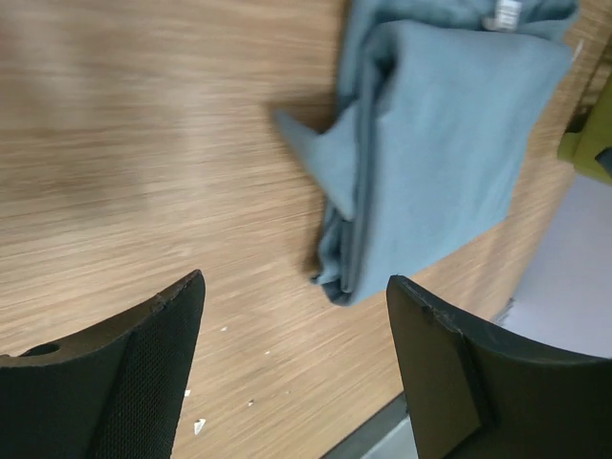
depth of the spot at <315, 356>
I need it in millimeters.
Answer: Maybe 344 mm.
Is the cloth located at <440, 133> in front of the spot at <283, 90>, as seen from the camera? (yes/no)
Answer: No.
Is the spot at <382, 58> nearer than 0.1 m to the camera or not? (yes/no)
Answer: No.
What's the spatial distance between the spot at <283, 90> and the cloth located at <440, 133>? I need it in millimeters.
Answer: Close to 105 mm.
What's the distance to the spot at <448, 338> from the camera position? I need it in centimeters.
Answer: Estimated at 8.8 cm.
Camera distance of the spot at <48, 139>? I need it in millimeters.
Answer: 131 mm.
